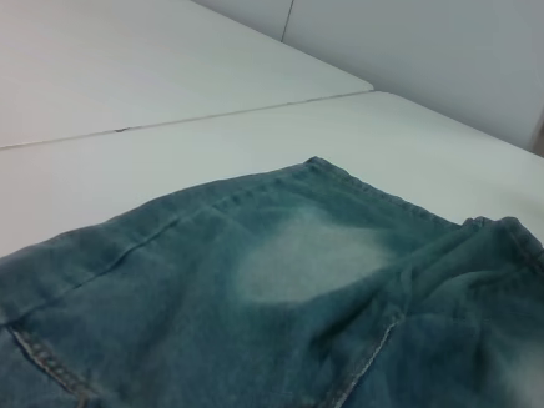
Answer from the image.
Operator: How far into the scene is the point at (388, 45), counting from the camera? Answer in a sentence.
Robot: The photo places the point at (388, 45) at a depth of 103.7 centimetres.
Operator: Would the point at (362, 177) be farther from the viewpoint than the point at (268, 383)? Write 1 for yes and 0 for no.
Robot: 1
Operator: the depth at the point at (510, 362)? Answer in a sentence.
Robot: The point at (510, 362) lies at roughly 43.6 centimetres from the camera.
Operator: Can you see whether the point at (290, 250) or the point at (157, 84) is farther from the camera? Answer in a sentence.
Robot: Between the point at (290, 250) and the point at (157, 84), the one lying at greater depth is the point at (157, 84).
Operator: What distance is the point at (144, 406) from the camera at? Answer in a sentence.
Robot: Relative to the camera, the point at (144, 406) sits at a depth of 31.8 centimetres.
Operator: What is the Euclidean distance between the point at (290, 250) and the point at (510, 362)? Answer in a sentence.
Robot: The estimated distance from the point at (510, 362) to the point at (290, 250) is 15.8 centimetres.
